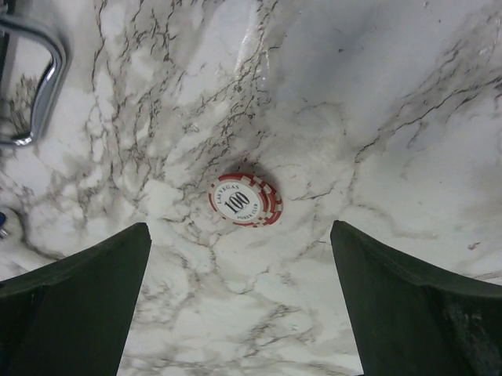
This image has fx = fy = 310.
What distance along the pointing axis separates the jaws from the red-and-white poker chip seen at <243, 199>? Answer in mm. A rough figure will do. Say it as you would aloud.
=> forty-three millimetres
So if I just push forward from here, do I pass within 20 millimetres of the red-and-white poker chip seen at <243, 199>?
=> no
